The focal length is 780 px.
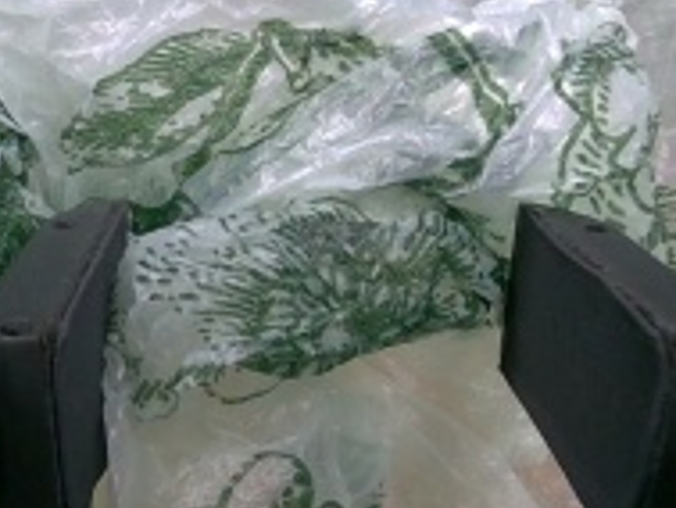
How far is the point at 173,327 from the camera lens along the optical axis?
9.0 centimetres

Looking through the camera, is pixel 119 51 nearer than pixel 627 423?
No

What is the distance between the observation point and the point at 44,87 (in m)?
0.102

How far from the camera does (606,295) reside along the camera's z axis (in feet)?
0.266

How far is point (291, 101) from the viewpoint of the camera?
0.327ft

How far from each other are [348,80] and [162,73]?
0.025 meters

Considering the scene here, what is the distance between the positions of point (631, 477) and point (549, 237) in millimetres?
26

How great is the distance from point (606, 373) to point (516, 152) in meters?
0.031

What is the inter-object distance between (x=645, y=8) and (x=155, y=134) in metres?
0.081

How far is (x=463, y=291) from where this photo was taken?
0.100 metres

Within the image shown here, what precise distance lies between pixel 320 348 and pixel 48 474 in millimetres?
35

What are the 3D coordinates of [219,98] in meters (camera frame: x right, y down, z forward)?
(-0.016, -0.020, 0.100)

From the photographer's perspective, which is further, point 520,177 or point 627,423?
point 520,177

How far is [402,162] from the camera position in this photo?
97 millimetres

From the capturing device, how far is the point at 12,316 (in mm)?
71

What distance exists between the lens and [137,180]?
3.93 inches

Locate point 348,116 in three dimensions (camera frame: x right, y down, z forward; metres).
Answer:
(0.001, -0.018, 0.099)

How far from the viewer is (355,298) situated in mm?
95

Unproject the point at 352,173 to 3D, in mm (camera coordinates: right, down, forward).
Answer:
(1, -10, 96)

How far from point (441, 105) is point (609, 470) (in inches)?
1.83
